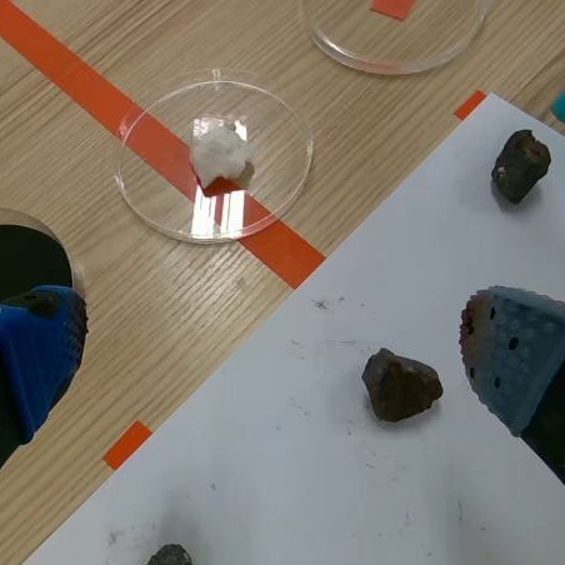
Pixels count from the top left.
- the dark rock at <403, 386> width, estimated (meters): 0.023
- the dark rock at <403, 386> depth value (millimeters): 167
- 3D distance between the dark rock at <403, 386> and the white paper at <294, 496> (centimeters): 5.5
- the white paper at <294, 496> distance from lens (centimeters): 17.6
